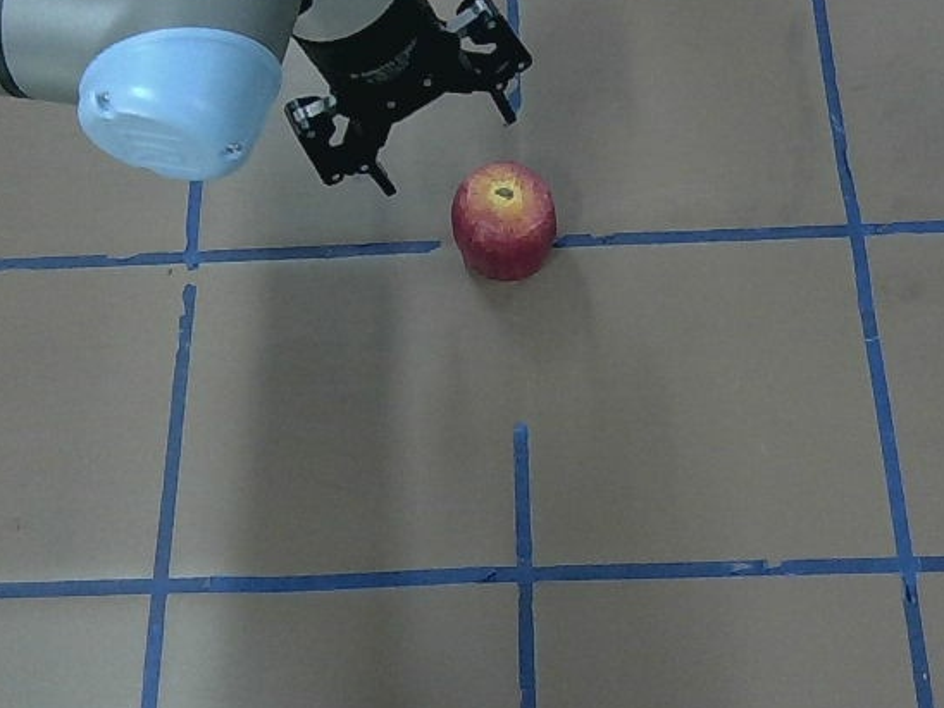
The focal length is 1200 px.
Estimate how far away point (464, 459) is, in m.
0.82
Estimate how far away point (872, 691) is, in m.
0.74
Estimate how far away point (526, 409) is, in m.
0.83
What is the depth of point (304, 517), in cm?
80.6
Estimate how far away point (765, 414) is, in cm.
82.4
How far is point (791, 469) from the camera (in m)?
0.80
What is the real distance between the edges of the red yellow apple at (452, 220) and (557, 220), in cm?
7.3
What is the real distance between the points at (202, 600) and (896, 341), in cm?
50.2
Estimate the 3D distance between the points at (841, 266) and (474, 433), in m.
0.29
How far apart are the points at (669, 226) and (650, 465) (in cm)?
18.0
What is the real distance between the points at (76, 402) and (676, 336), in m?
0.43
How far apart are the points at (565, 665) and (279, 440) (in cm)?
24.5
